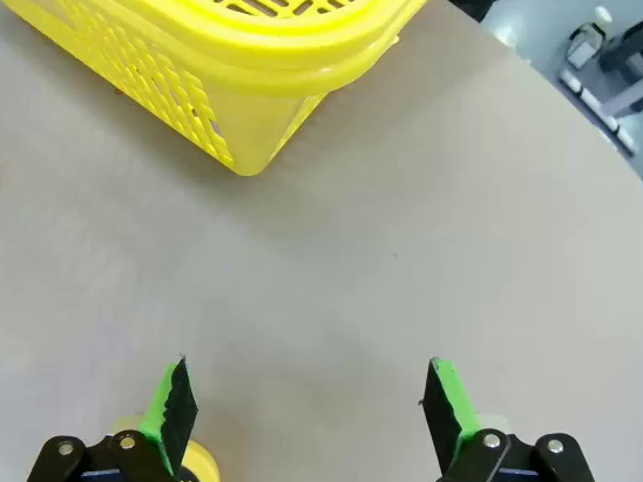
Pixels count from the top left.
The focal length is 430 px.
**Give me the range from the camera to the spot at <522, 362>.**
~27.1 centimetres.

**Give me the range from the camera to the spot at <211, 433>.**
~23.0 centimetres.

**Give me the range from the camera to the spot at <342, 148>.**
~27.6 centimetres.

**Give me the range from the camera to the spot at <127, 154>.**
~25.1 centimetres.

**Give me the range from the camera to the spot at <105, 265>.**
~23.7 centimetres.

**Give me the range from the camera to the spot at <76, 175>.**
~24.3 centimetres.

